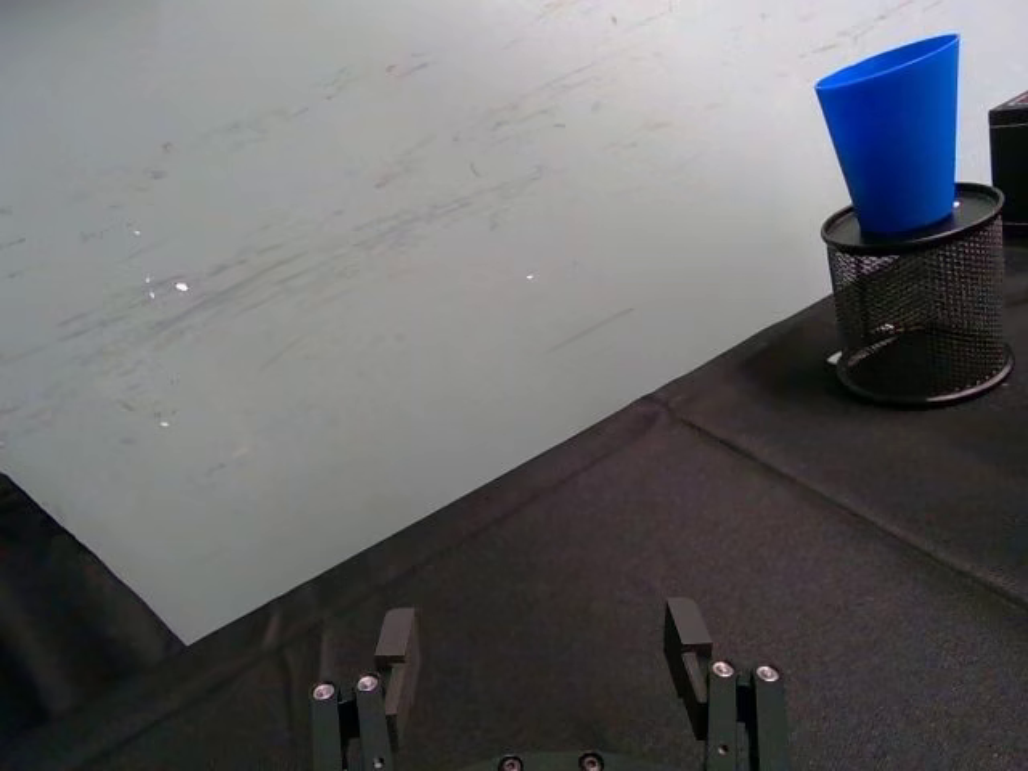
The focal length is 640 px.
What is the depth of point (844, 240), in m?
0.351
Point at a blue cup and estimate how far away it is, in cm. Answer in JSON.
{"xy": [887, 105], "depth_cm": 29.7}
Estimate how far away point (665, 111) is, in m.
0.688
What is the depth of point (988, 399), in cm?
33.3
